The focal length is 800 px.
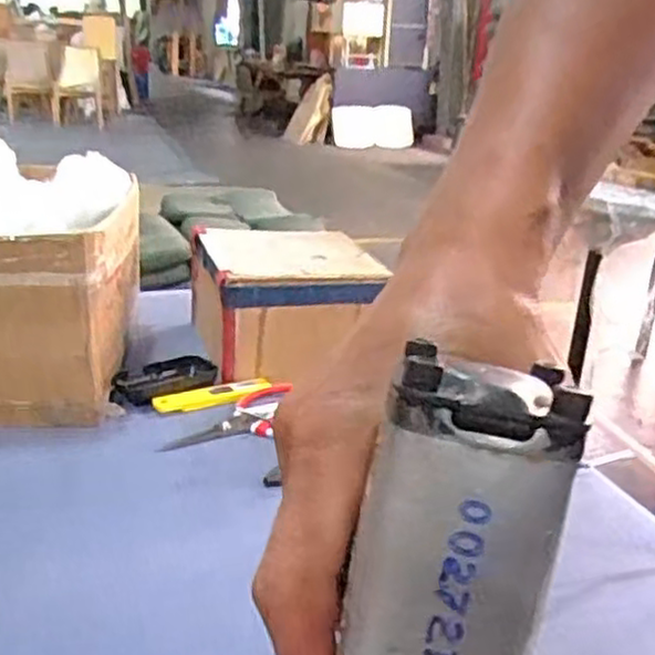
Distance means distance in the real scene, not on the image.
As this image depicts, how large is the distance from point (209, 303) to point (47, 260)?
1.146 ft

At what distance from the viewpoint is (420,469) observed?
165 mm

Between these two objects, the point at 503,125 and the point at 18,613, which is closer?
the point at 503,125

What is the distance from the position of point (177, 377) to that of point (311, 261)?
0.742ft

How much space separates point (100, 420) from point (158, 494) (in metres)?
0.148

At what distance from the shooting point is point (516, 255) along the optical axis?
0.246 metres

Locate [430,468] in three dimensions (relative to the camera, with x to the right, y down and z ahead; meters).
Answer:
(0.021, 0.029, 0.164)

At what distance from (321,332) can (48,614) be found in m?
0.467

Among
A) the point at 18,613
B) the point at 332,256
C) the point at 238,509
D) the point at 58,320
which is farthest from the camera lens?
the point at 332,256

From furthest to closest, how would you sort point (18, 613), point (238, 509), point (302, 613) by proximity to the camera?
point (238, 509) > point (18, 613) > point (302, 613)

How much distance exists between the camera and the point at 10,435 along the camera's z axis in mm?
784

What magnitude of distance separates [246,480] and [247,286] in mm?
238

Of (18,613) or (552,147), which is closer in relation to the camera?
(552,147)

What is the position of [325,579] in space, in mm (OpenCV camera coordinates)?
(-1, 62, 192)

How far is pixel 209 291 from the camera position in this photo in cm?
105.8

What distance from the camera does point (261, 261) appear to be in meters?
0.954

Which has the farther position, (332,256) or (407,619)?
(332,256)

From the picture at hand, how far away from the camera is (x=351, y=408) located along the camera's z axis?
21.1cm

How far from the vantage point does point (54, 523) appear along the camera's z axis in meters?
0.624

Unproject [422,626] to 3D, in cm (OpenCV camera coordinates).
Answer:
(2.0, 6.4, 16.8)

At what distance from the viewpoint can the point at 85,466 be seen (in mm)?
725

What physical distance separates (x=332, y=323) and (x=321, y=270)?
0.102 m

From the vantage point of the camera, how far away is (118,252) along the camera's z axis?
84.3 centimetres
